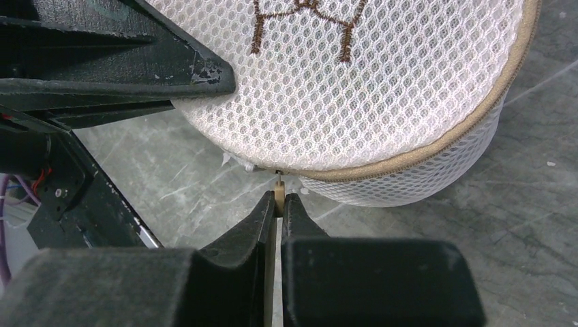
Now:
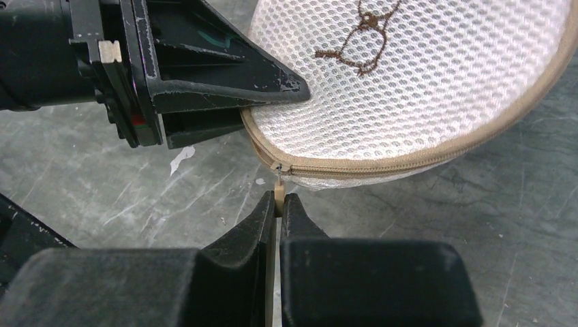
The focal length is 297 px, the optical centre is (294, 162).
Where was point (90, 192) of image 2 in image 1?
[153, 166]
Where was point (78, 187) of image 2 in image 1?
[144, 159]
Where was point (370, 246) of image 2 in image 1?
on the gripper
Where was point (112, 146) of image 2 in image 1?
[176, 127]
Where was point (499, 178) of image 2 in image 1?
out of view
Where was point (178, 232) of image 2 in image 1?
[220, 222]
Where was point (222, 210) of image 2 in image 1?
hidden
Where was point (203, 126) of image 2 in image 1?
moved
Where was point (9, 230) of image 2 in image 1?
[91, 185]
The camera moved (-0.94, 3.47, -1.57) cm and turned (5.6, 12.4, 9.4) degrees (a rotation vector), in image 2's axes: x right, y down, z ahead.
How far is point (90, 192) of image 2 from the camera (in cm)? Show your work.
Same point in image 1: (153, 166)
Lens distortion: small
Without the rotation = (153, 166) rotated by (-5.6, -12.4, -9.4) degrees = (67, 230)
Shift in y = 230 − 192 = 38 px
Pixels from centre = 230 − 162 = 68 px
Depth = (focal length × move down − pixels from centre × move ahead) ÷ shift = (297 × 3.47 − 68 × (-1.57)) ÷ 38 = (1030.59 − (-106.76)) ÷ 38 = 1137.35 ÷ 38 = 29.9 cm
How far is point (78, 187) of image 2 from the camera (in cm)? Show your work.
Same point in image 1: (144, 159)
Lens distortion: small
Without the rotation = (144, 159) rotated by (-5.6, -12.4, -9.4) degrees = (55, 224)
Shift in y = 224 − 187 = 37 px
Pixels from centre = 224 − 162 = 62 px
Depth = (focal length × move down − pixels from centre × move ahead) ÷ shift = (297 × 3.47 − 62 × (-1.57)) ÷ 37 = (1030.59 − (-97.34)) ÷ 37 = 1127.93 ÷ 37 = 30.5 cm
